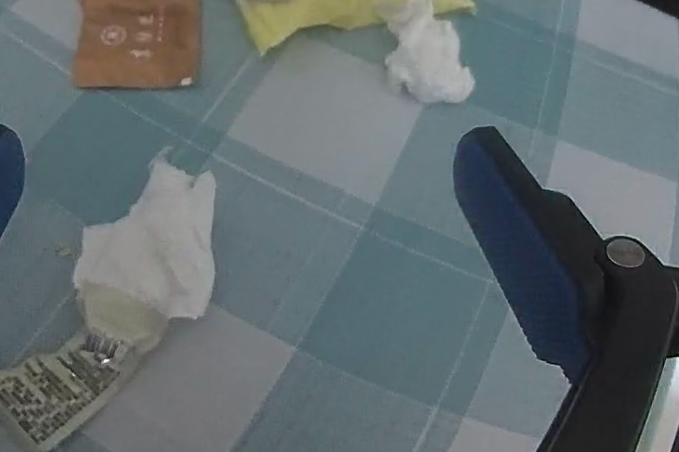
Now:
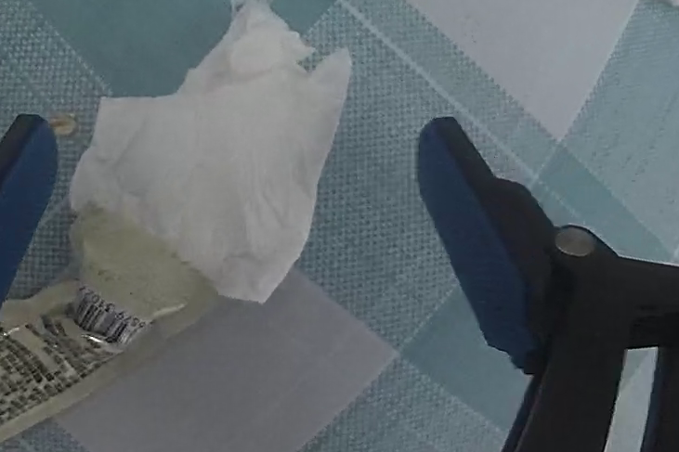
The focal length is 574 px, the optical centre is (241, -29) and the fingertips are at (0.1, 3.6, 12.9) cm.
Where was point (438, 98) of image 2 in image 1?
[284, 196]
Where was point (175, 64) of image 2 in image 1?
[122, 205]
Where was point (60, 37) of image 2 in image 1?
[55, 203]
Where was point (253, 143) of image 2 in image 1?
[169, 229]
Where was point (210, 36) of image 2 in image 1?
[139, 188]
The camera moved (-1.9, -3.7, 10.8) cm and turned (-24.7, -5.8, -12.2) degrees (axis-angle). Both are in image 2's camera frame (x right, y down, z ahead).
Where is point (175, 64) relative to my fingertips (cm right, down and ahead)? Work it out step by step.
Same point in image 1: (122, 205)
Lens distortion: too large to triangulate
Depth ≈ 14.1 cm
Right of the camera = (x − centre x) × depth ÷ focal length = (175 − 241) × 14.1 ÷ 574 = -1.6 cm
Down from the camera = (y − centre y) × depth ÷ focal length = (64 − (-29)) × 14.1 ÷ 574 = 2.3 cm
From the fingertips = (right, down, depth) − fingertips = (-1.6, 2.3, 14.1) − (0.1, 3.6, 12.9) = (-1.7, -1.3, 1.2) cm
Is that point where the fingertips would close? maybe
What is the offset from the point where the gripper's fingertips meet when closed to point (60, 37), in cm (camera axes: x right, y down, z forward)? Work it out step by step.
Same point in image 1: (55, 203)
Lens distortion: too large to triangulate
Depth ≈ 14.2 cm
Right of the camera = (x − centre x) × depth ÷ focal length = (60 − 241) × 14.2 ÷ 574 = -4.5 cm
Down from the camera = (y − centre y) × depth ÷ focal length = (37 − (-29)) × 14.2 ÷ 574 = 1.6 cm
From the fingertips = (right, down, depth) − fingertips = (-4.5, 1.6, 14.2) − (0.1, 3.6, 12.9) = (-4.6, -2.0, 1.3) cm
Is that point where the fingertips would close? no
